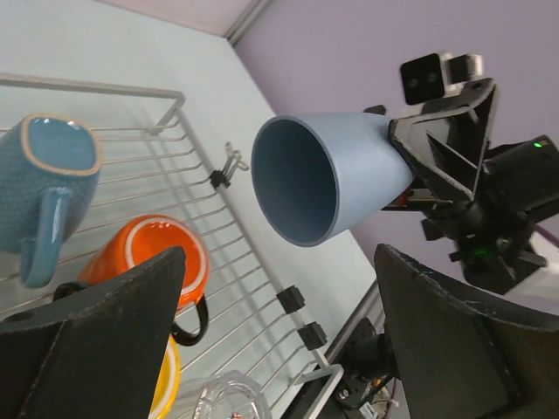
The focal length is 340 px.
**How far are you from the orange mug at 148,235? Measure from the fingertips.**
Measured at the fingertips, my distance to the orange mug at 148,235 is 6.5 in.

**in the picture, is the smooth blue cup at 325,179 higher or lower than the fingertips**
The smooth blue cup at 325,179 is higher in the picture.

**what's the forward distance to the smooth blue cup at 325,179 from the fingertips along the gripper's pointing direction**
Projected onto the approach axis, the distance from the fingertips to the smooth blue cup at 325,179 comes to 3.4 in.

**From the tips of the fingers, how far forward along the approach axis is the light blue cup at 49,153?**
The approach-axis offset between the TCP and the light blue cup at 49,153 is 3.7 in.

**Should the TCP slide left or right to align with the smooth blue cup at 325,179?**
Measured against the claw, the smooth blue cup at 325,179 lies right.

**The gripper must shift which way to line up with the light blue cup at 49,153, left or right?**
The light blue cup at 49,153 is positioned to the gripper's left.

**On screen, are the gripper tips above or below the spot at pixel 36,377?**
In the picture, the gripper tips are above the spot at pixel 36,377.

